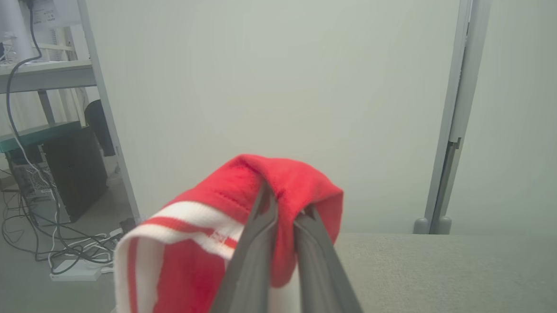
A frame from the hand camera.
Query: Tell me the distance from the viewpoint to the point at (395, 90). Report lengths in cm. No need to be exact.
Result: 62 cm.
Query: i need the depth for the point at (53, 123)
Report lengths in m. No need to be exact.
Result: 1.35 m.
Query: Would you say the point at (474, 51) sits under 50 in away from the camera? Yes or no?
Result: Yes.
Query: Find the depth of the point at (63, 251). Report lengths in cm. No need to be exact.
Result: 103 cm.
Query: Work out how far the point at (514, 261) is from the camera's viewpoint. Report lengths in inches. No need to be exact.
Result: 14 in.
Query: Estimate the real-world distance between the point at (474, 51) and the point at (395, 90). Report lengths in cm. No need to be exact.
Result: 22 cm.
